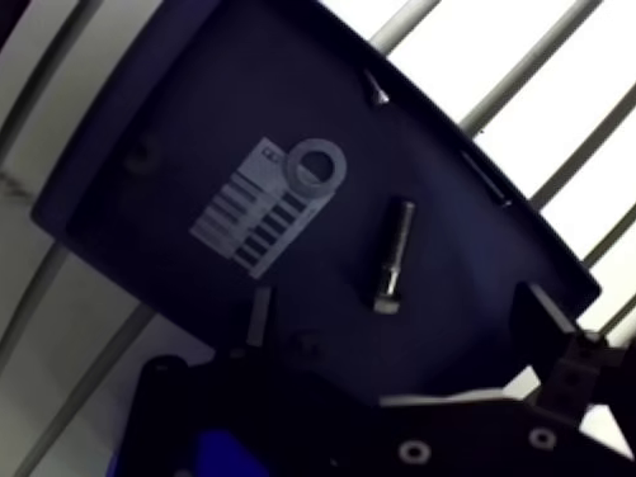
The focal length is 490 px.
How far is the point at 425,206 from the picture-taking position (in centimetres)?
19.6

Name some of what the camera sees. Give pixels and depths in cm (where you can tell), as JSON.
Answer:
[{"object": "ring", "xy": [315, 165]}, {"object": "black tray", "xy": [158, 113], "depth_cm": 17.4}, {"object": "dark bolt", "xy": [394, 254], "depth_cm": 19.3}]

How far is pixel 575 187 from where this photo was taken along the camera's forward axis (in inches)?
8.03

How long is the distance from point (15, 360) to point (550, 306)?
0.845ft

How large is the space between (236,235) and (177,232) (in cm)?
2.5

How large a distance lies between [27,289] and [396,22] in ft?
0.693

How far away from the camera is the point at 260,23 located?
164 millimetres

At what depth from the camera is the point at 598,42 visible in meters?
0.177

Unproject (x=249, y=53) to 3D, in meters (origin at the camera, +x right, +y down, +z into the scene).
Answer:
(-0.025, -0.067, 0.168)

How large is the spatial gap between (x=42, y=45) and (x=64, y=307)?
123mm

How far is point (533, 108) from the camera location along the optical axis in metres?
0.188

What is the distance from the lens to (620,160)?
7.86 inches

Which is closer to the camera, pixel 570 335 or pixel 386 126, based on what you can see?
pixel 570 335

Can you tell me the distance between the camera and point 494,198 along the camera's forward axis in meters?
0.196

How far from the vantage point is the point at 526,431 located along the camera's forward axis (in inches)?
3.32

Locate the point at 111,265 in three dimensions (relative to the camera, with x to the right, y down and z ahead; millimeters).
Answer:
(-79, 10, 174)

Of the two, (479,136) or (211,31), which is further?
(479,136)

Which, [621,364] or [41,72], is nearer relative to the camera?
[621,364]
